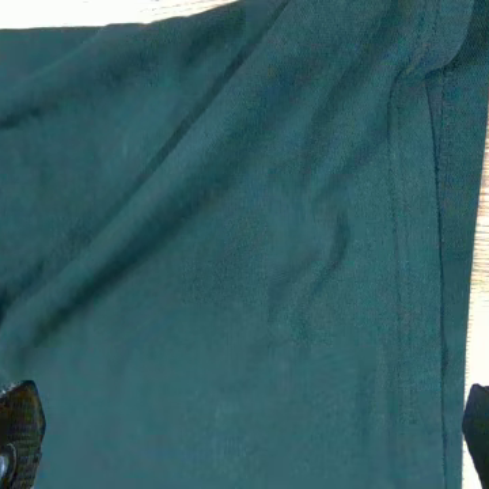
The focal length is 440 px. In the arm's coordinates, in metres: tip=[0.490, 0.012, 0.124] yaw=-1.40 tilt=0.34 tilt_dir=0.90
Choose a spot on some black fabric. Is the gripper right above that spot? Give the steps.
Black fabric: at (154, 205)
Where the gripper would land: (325, 267)
Offset right in the image ~ -0.095 m
Offset up in the image ~ 0.028 m
Image right, in the arm's axes = (cos(yaw), sin(yaw)) = (cos(-1.40), sin(-1.40)) = (0.170, -0.985)
Image up, in the arm's axes = (-sin(yaw), cos(yaw)) = (0.985, 0.170)
Move = offset right * image right + offset up * image up = -0.095 * (0.170, -0.985) + 0.028 * (0.985, 0.170) = (0.011, 0.098) m
Target = tip + move = (0.490, 0.012) + (0.011, 0.098) = (0.501, 0.110) m
Length of the move = sqrt(0.011**2 + 0.098**2) = 0.099 m
Lined up (within 0.02 m)? 0.099 >= 0.02, so no
